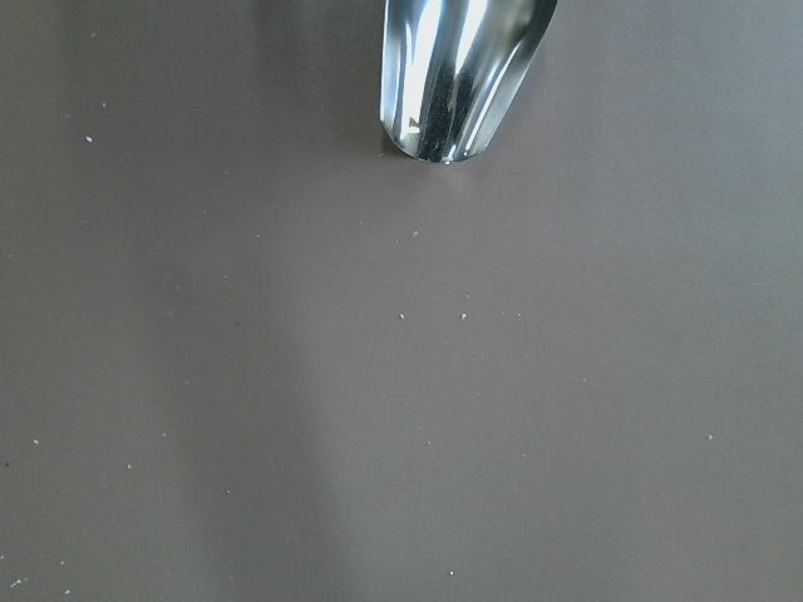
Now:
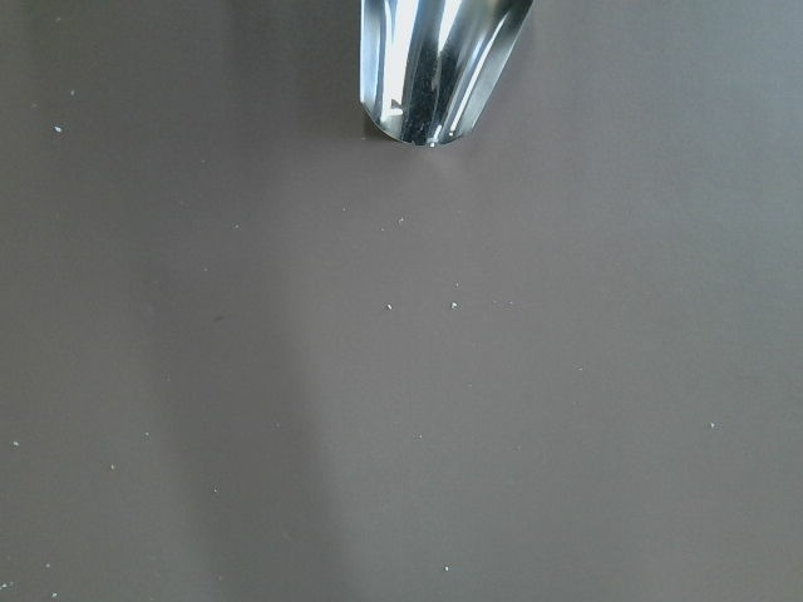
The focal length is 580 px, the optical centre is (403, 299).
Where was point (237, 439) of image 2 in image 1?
[251, 442]
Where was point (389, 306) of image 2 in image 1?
[402, 316]
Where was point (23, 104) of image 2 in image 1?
[56, 114]
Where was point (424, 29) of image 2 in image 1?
[442, 52]
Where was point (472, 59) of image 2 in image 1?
[487, 83]
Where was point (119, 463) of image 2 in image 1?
[136, 463]
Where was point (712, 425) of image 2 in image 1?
[710, 437]
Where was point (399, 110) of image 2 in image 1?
[416, 129]
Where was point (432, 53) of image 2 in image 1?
[448, 75]
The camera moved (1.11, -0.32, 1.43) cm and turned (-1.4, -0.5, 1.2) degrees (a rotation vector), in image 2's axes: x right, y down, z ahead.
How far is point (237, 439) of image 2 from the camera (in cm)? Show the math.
In image 1: (251, 442)
Lens distortion: small
Without the rotation = (251, 442) rotated by (1.4, 0.5, -1.2) degrees = (260, 430)
Parallax in x = 260 − 237 = 23 px
Pixels from centre = 260 − 403 = -143 px
Depth = (focal length × move right − pixels from centre × move ahead) / parallax = (580 × 1.11 − (-143) × 1.43) / 23 = (643.8 − (-204.49)) / 23 = 848.29 / 23 = 36.9 cm
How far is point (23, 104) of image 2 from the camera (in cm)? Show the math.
In image 1: (56, 114)
Lens distortion: small
Without the rotation = (56, 114) rotated by (1.4, 0.5, -1.2) degrees = (56, 107)
Parallax in x = 56 − 23 = 33 px
Pixels from centre = 56 − 403 = -347 px
Depth = (focal length × move right − pixels from centre × move ahead) / parallax = (580 × 1.11 − (-347) × 1.43) / 33 = (643.8 − (-496.21)) / 33 = 1140.01 / 33 = 34.5 cm
